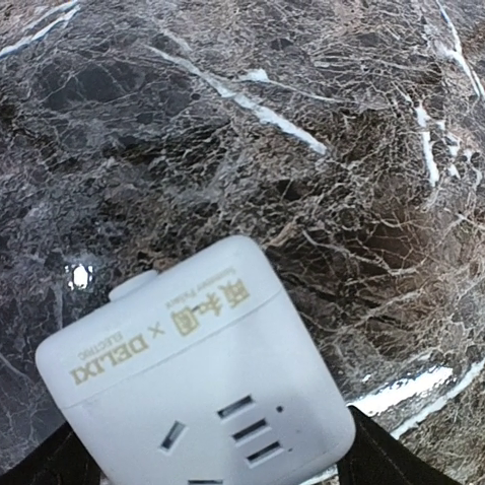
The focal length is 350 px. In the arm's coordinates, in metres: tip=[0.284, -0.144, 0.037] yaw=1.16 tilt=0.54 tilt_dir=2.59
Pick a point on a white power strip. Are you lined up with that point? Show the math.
White power strip: pixel (194, 380)
Where the gripper would land: (222, 429)
Offset right in the picture ~ -0.007 m
Offset up in the picture ~ 0.024 m
Picture right, in the arm's axes = (cos(yaw), sin(yaw)) = (cos(1.16), sin(1.16)) = (0.399, 0.917)
Picture up, in the arm's axes = (-sin(yaw), cos(yaw)) = (-0.917, 0.399)
Move = offset right * picture right + offset up * picture up = -0.007 * (0.399, 0.917) + 0.024 * (-0.917, 0.399) = (-0.025, 0.003) m
Goal = tip + move = (0.284, -0.144) + (-0.025, 0.003) = (0.259, -0.141) m
Length of the move = sqrt((-0.025)**2 + 0.003**2) = 0.025 m
Lined up (within 0.02 m)? 0.025 >= 0.02, so no
